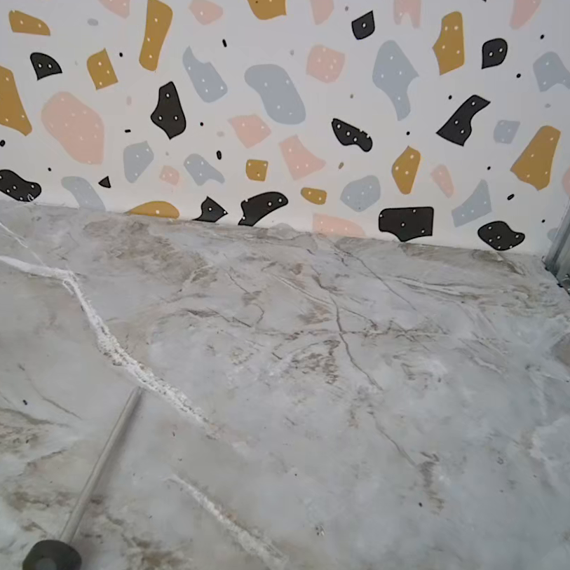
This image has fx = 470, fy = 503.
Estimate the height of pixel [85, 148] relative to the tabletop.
It's 0.039 m up.
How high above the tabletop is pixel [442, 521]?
It's 0.000 m up.
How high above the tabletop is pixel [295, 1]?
It's 0.166 m up.
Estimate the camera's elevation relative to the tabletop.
It's 0.194 m up.
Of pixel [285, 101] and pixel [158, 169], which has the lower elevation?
It's pixel [158, 169].
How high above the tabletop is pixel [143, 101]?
It's 0.084 m up.
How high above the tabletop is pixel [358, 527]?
Its height is 0.000 m.
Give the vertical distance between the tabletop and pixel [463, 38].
Its height is 0.155 m.
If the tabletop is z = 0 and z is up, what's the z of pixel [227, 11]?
Its height is 0.155 m.
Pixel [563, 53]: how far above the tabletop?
Its height is 0.153 m.
